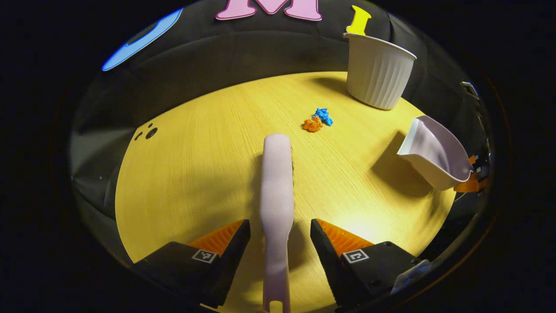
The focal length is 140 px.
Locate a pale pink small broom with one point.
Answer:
(276, 191)

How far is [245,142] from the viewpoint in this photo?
0.800ft

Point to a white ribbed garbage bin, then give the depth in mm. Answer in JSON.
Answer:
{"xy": [378, 72], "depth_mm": 217}

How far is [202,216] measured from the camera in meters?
0.16

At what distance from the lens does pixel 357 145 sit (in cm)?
23.0

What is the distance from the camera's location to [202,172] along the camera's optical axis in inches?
8.17

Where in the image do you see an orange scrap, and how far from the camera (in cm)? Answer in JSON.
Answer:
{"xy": [312, 124], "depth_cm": 24.3}

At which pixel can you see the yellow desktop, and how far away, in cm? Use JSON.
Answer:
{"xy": [194, 173], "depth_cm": 20.6}

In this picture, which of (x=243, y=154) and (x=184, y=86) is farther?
(x=184, y=86)

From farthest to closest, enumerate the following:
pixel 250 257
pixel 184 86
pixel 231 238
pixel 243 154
pixel 184 86, pixel 243 154, pixel 250 257, pixel 231 238

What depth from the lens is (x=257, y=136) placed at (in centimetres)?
25.1

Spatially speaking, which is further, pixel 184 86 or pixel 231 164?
pixel 184 86

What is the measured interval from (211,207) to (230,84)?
42.3 centimetres

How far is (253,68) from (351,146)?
0.40 meters

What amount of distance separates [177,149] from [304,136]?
0.856 ft

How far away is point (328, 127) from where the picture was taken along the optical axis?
0.26 metres

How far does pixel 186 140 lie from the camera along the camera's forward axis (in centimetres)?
25.7

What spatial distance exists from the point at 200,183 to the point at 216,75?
1.199ft

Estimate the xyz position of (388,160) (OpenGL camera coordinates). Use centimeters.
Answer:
(20.8, -0.8, -20.5)

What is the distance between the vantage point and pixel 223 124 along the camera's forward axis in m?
0.28

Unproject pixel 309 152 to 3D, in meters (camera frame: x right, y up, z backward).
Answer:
(0.051, 0.008, -0.225)

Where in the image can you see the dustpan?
(433,151)
